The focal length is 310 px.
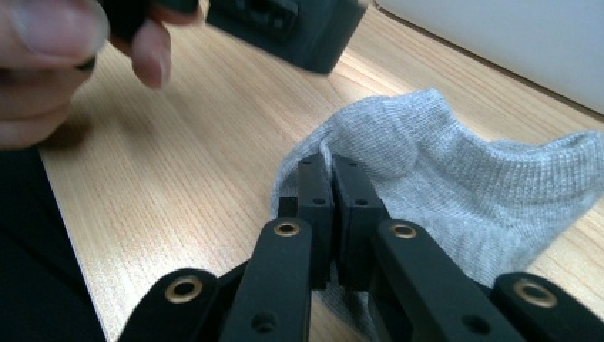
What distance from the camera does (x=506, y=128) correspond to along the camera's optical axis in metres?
0.141

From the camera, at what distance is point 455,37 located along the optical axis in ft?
0.554

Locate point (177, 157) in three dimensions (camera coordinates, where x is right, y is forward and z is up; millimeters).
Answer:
(-56, 140, 6)

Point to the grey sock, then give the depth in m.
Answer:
(456, 193), 0.103 m

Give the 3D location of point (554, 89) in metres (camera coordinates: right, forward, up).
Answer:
(0.121, 0.146, 0.039)

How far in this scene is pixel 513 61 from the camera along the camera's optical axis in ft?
0.501

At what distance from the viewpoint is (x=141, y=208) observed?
0.126 m

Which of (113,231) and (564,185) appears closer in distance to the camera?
(564,185)

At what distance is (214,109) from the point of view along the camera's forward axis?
156 mm

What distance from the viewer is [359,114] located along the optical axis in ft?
0.331

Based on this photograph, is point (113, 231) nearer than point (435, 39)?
Yes

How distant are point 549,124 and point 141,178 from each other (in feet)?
0.607

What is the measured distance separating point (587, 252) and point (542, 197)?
0.036 metres

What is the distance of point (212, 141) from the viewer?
144 mm

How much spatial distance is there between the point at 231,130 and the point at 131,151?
0.047 metres

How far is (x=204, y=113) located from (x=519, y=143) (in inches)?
5.68

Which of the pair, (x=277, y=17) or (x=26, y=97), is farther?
(x=26, y=97)

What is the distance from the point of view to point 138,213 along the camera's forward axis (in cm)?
12.5
